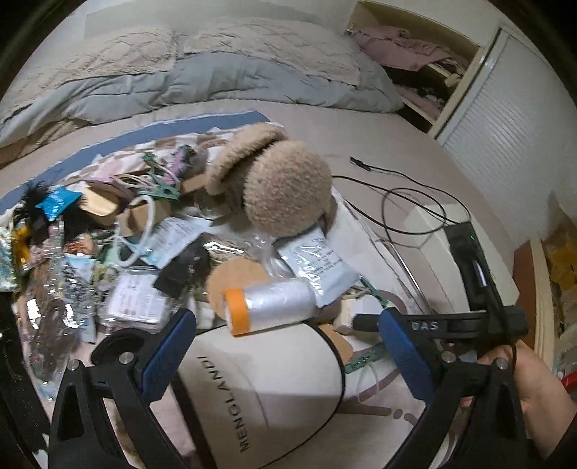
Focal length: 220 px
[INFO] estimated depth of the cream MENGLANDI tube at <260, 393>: 144 mm.
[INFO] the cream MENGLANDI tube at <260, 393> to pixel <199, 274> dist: 133 mm.
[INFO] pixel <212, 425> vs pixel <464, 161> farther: Pixel <464, 161>.
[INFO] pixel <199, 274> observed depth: 220 mm.
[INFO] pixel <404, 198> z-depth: 388 mm.
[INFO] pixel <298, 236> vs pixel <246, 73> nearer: Pixel <298, 236>.
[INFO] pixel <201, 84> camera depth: 450 mm.
